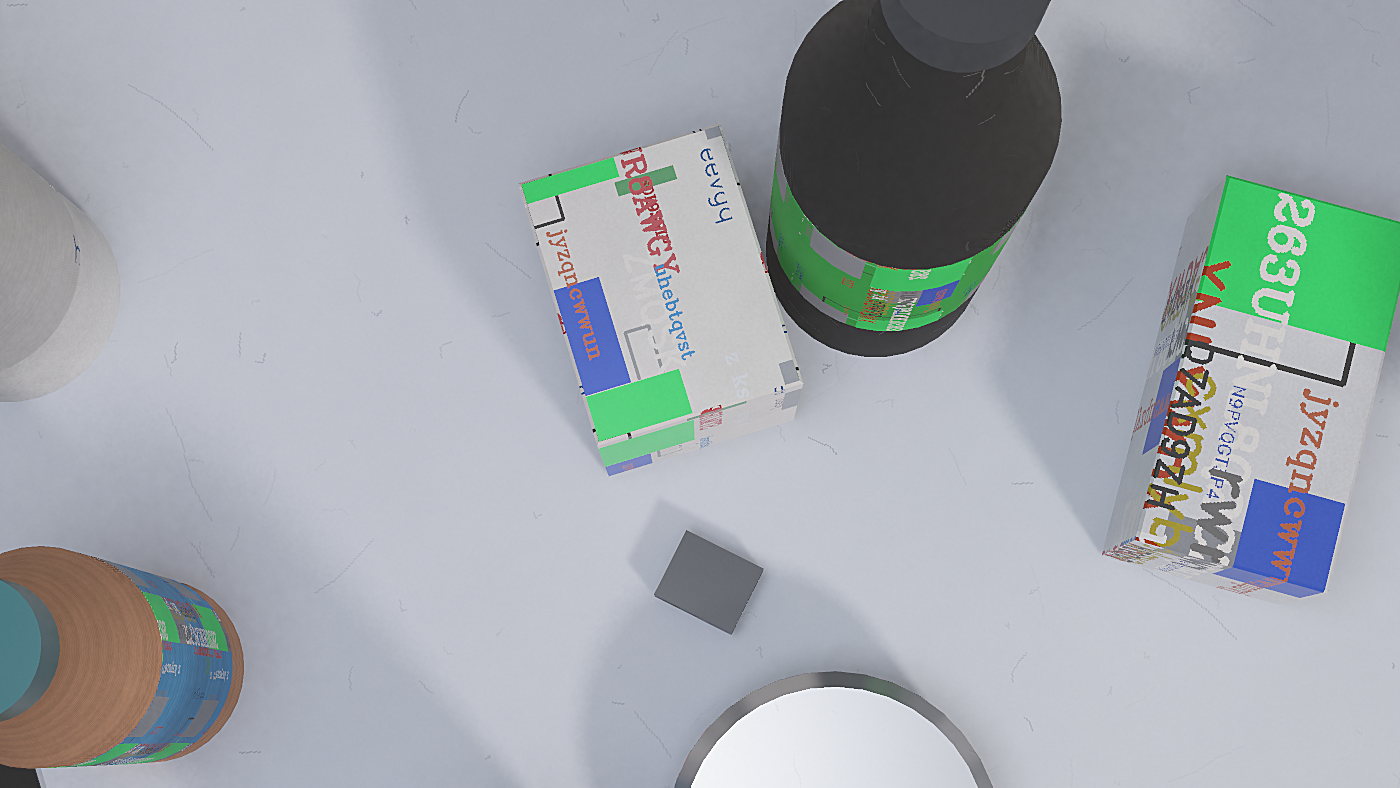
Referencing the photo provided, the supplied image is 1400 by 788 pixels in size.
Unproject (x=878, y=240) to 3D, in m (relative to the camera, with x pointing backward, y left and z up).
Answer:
(-0.469, -0.038, 0.033)

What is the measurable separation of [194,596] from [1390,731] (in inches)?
12.53

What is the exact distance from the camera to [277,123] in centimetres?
61.5

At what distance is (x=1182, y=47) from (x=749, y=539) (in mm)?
184

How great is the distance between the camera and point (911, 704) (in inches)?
21.88

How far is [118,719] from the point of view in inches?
19.07

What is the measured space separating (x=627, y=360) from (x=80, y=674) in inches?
5.92

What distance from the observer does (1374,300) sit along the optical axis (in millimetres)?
556

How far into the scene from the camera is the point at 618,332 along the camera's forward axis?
0.539 meters

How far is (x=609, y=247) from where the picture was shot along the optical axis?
1.780 ft

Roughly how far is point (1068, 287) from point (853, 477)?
0.262 feet

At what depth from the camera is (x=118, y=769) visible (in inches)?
23.13

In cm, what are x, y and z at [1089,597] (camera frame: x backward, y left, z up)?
(-59.4, -10.5, -5.5)

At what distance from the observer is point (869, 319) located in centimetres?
55.2

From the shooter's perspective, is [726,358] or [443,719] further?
[443,719]

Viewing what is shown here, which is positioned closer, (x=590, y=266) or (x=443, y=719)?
(x=590, y=266)

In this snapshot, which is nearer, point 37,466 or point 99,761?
point 99,761
